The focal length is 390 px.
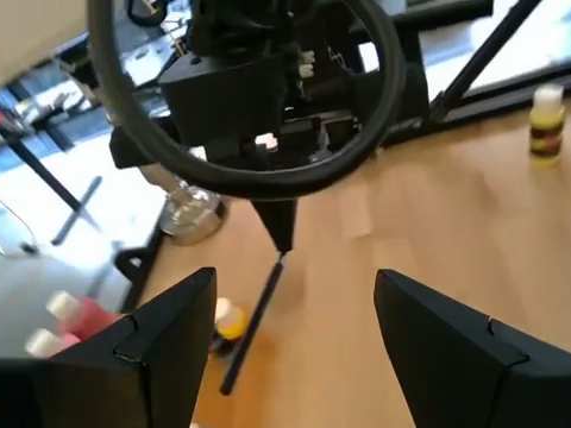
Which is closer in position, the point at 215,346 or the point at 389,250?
the point at 215,346

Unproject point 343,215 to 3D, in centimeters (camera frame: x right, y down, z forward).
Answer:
(8.6, 0.3, 59.1)

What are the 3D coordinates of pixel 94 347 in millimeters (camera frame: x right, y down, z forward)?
(-31, 22, 59)

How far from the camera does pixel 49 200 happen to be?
3.105m

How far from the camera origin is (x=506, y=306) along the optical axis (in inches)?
16.12

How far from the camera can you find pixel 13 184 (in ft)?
11.371

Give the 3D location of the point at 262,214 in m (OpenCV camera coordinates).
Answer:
(-0.015, 0.000, 0.249)

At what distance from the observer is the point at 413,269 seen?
0.481 meters

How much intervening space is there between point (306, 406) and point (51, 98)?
243.6 cm

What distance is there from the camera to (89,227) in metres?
2.554

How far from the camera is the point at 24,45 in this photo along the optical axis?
385mm

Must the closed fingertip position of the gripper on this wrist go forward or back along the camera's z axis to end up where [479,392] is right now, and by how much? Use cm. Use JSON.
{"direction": "back", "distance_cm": 4.5}

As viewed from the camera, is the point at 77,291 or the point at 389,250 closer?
the point at 389,250

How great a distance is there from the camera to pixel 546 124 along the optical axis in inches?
18.89

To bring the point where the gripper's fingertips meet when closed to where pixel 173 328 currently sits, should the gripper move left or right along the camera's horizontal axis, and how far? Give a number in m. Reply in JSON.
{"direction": "left", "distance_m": 0.023}

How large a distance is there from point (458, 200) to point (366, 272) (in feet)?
0.528

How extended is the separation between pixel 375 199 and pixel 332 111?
0.388 m

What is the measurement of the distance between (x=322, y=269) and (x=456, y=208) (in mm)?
192

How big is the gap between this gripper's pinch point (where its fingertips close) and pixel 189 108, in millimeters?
97

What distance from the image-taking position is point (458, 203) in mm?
528

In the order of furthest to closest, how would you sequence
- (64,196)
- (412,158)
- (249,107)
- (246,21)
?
(64,196)
(412,158)
(246,21)
(249,107)

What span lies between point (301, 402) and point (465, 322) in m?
0.384

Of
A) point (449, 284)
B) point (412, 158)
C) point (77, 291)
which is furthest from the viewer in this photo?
point (77, 291)

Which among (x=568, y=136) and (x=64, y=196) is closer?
(x=568, y=136)

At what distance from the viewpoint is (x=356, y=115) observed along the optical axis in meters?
0.208

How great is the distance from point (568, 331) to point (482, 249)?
120 mm

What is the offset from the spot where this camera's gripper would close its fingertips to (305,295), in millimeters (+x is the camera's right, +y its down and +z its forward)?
(23, 87, 401)
